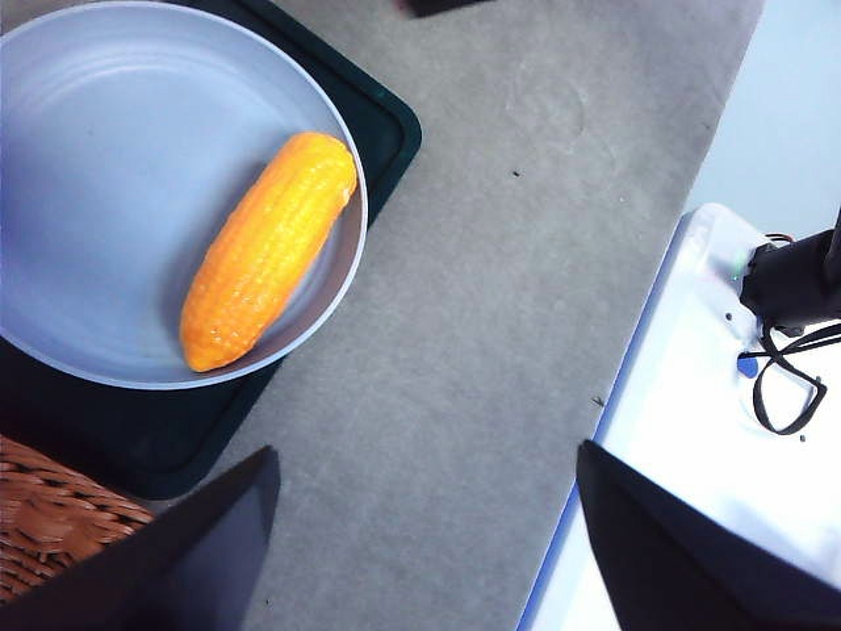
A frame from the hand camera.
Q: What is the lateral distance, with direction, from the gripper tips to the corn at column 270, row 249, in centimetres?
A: left by 8.0 centimetres
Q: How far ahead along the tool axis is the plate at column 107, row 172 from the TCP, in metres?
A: approx. 0.215 metres
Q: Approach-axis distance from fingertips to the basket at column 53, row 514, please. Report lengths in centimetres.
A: approx. 9.3 centimetres
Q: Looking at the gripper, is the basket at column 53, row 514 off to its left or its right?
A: left
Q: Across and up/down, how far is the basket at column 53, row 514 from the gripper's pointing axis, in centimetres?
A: left by 15.3 centimetres and down by 8.8 centimetres
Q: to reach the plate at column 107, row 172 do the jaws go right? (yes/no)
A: no
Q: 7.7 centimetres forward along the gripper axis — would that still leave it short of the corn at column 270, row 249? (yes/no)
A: yes
